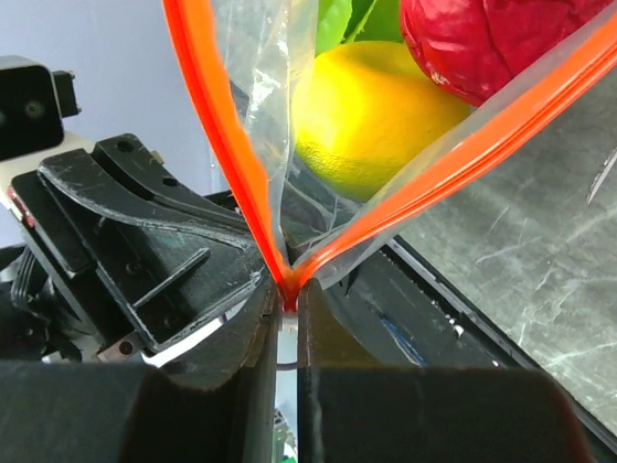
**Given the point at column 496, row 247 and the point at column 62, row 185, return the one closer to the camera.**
The closer one is the point at column 62, row 185.

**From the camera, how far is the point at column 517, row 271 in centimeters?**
Roughly 25.8 centimetres from the viewpoint.

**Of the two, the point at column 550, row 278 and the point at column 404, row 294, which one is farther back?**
It's the point at column 404, row 294.

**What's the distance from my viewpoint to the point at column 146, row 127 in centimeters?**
Looks like 62.9 centimetres.

